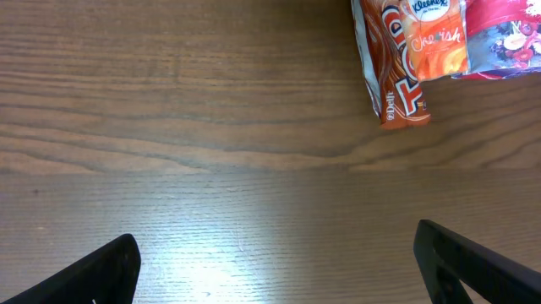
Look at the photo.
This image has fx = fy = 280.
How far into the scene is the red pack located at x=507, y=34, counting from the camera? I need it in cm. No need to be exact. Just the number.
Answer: 22
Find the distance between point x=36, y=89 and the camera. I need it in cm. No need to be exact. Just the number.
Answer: 24
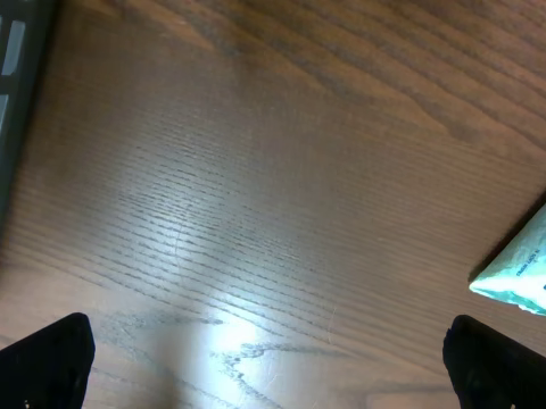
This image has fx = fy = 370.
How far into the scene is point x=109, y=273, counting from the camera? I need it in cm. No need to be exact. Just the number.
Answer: 27
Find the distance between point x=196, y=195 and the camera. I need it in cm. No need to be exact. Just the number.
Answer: 25
